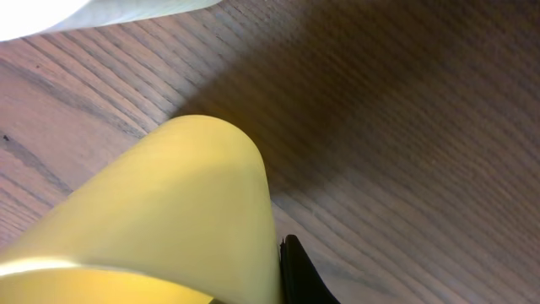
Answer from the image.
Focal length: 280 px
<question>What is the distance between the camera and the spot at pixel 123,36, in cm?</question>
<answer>The depth is 11.7 centimetres.</answer>
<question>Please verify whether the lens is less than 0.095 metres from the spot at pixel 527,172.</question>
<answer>nope</answer>
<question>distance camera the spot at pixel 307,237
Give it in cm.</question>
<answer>About 14.8 centimetres.</answer>
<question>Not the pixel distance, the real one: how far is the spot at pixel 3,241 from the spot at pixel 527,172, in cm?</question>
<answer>30.1 centimetres</answer>
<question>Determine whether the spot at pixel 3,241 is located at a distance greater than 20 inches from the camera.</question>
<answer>nope</answer>
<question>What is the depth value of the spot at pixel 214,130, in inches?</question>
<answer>I'd say 4.4 inches.</answer>
